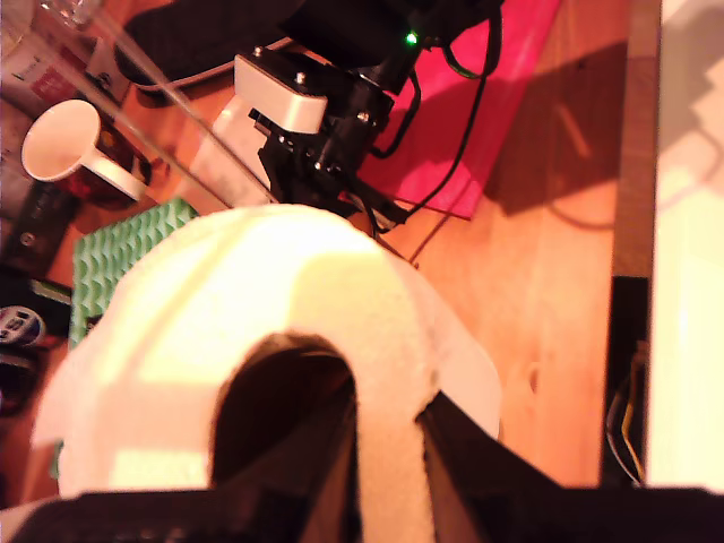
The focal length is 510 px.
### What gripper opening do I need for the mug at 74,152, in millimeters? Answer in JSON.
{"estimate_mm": 72}

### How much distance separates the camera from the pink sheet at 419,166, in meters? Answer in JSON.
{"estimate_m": 0.440}

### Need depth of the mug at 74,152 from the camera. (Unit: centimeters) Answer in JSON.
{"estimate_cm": 46.4}

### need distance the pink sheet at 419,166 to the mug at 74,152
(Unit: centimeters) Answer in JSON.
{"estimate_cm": 31.0}

